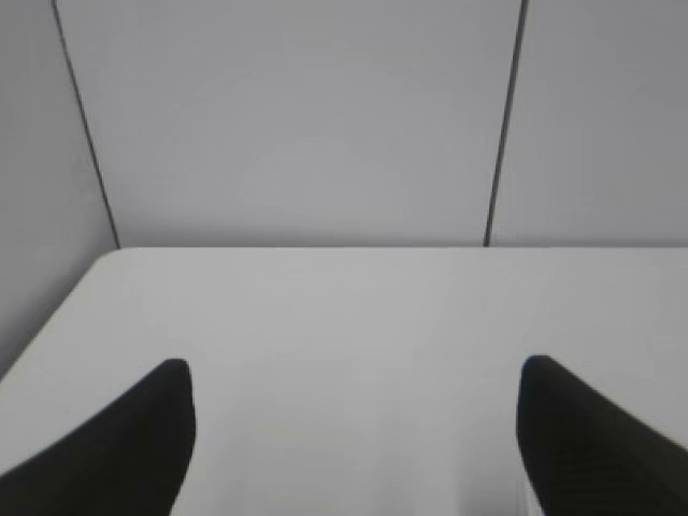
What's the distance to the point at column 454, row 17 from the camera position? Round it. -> The point at column 454, row 17 appears at a camera distance of 44 centimetres.
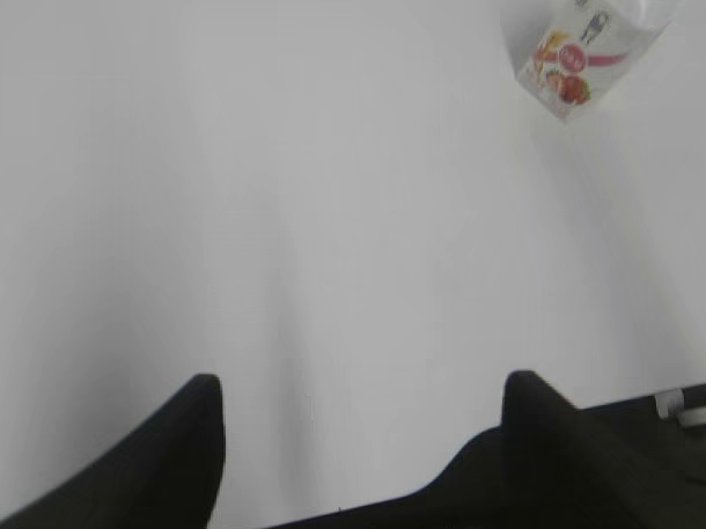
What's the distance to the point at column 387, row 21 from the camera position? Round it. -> The point at column 387, row 21 appears at a camera distance of 42 centimetres.
